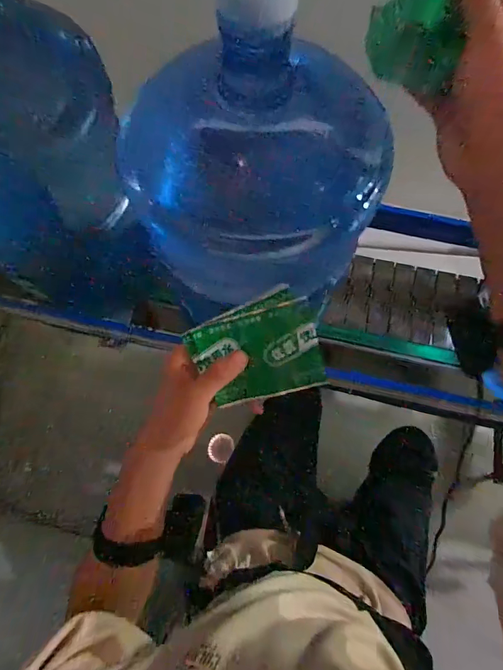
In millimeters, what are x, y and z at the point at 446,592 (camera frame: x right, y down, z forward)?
(311, 410, 603)

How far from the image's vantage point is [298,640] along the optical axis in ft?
1.111

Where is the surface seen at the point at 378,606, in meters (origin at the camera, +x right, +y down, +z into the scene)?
(0.191, 0.408, 0.570)

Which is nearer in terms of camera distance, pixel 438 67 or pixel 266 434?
pixel 438 67

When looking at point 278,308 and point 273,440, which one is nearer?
point 278,308

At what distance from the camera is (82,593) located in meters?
0.349

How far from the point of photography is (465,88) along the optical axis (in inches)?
10.33

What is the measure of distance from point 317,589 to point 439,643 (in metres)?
0.298

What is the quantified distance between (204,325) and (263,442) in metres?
0.433

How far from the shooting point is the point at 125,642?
12.74 inches

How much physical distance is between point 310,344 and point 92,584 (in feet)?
1.005

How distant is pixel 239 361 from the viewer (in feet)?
1.032

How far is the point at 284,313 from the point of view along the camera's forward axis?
0.314m

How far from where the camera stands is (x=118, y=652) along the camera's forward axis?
31.5 cm

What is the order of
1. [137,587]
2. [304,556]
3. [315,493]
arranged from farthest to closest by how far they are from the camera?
[315,493] → [304,556] → [137,587]

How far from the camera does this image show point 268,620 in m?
0.360

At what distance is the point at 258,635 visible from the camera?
334 millimetres

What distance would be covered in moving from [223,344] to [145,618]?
301 millimetres

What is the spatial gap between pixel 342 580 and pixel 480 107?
609 mm

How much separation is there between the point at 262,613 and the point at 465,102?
1.541ft

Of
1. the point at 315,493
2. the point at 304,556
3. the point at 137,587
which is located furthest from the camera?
the point at 315,493

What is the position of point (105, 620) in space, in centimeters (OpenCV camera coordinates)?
(-12.7, 24.8, 32.9)

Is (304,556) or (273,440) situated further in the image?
(273,440)
